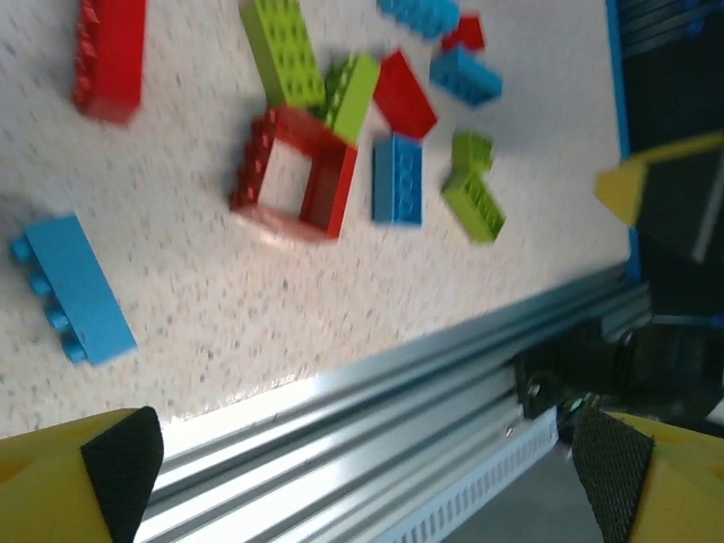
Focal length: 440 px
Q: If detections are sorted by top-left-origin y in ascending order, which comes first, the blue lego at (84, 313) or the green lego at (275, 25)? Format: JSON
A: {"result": "the green lego"}
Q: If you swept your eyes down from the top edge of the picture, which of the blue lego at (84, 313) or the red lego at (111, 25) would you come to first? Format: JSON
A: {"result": "the red lego"}
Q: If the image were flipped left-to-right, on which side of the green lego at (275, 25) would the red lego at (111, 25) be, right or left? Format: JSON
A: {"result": "right"}
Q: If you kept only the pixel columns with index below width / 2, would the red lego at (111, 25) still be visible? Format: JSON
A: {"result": "yes"}
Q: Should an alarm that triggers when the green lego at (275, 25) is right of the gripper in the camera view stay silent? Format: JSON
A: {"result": "yes"}
